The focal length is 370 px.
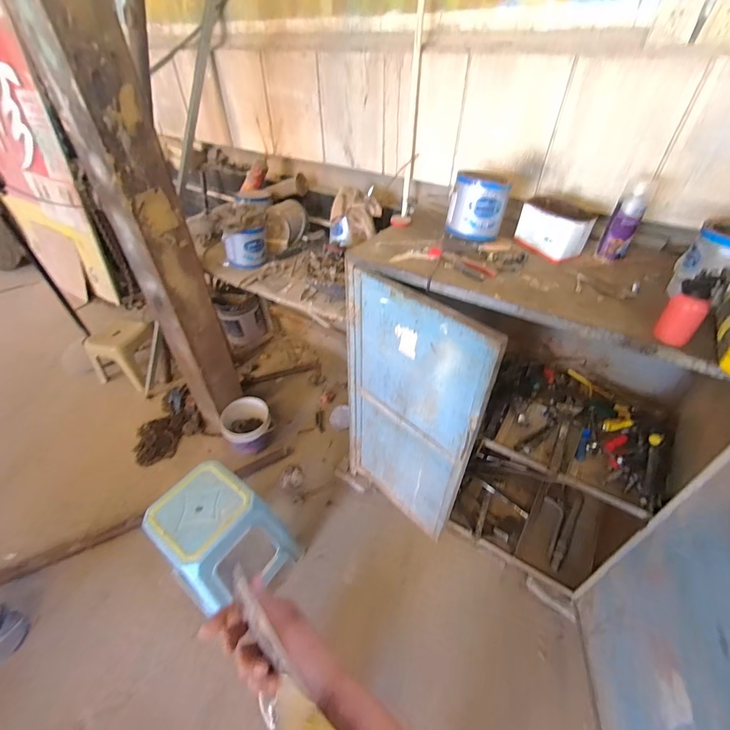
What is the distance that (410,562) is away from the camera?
1.435 m

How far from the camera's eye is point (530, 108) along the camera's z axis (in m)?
1.063

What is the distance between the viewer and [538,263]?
970 millimetres

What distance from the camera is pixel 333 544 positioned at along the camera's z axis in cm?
152.6

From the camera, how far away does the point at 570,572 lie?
1332 millimetres

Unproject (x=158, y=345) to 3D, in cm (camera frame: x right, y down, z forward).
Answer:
(-117.8, -11.3, 209.6)

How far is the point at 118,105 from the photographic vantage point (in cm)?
104.3

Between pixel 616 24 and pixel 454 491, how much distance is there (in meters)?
1.306

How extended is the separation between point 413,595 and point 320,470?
25.81 inches

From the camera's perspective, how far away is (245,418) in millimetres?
1895

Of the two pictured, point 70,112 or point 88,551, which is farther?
point 88,551

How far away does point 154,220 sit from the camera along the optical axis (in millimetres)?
1230

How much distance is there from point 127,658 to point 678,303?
1.883 m

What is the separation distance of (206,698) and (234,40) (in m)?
2.511

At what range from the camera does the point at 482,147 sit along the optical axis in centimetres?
118.2

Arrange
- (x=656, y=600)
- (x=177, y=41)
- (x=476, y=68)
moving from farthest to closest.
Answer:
1. (x=177, y=41)
2. (x=476, y=68)
3. (x=656, y=600)

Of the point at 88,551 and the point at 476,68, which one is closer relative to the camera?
the point at 476,68

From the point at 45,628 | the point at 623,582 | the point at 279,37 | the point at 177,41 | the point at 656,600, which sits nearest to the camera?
the point at 656,600

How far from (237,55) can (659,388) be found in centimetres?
207.2

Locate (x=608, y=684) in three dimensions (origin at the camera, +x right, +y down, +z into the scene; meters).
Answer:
(0.636, 0.837, 0.962)

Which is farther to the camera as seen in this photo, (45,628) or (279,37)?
(279,37)

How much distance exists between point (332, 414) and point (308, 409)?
0.153 meters

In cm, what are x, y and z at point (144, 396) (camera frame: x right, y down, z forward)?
(-131.8, 18.6, 220.4)
